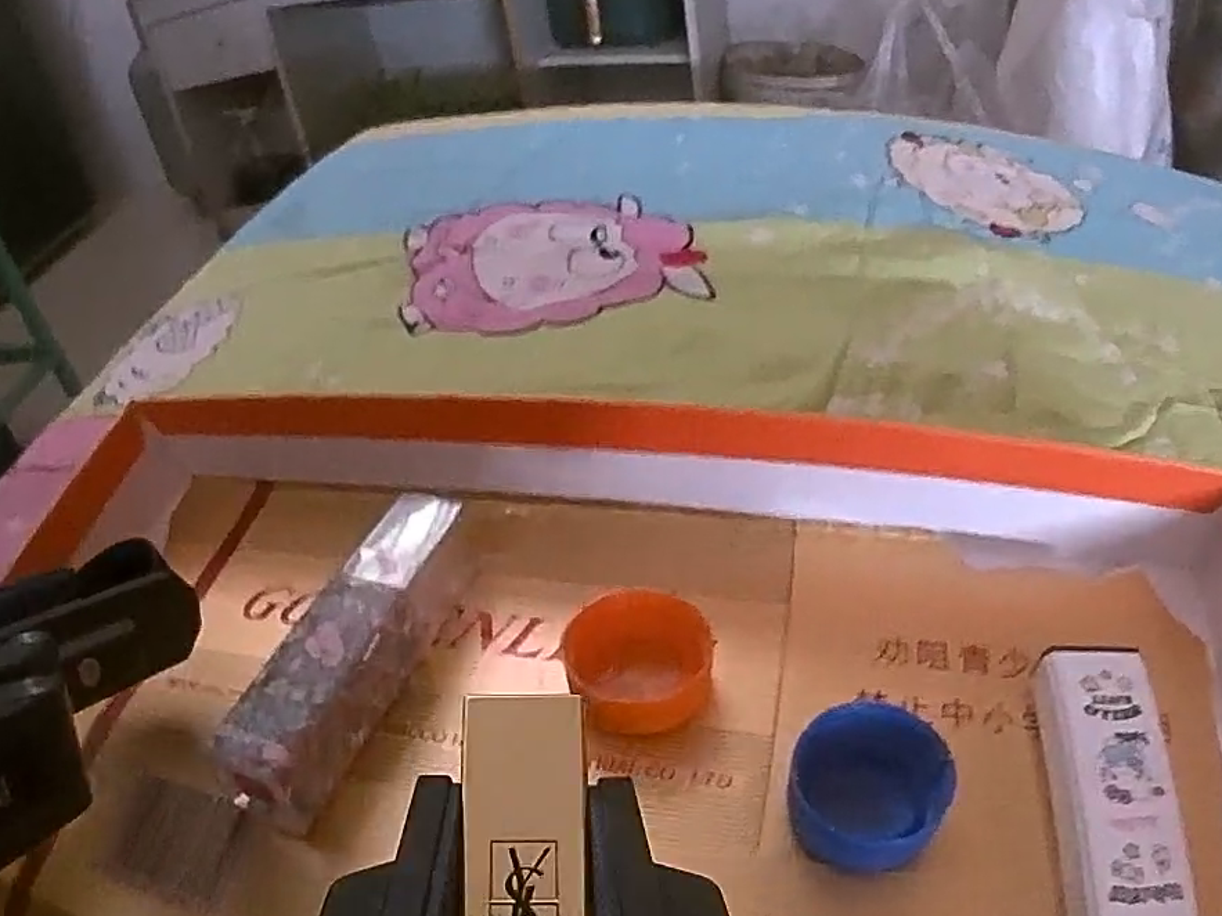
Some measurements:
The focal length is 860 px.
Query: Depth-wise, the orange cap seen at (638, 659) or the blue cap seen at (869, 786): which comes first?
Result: The blue cap.
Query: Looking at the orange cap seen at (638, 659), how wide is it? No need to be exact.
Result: 3 centimetres.
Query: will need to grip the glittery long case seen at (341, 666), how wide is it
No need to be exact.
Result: 3 centimetres.
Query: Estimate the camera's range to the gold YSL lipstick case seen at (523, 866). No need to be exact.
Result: 11 centimetres.
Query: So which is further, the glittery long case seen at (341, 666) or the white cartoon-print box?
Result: The glittery long case.
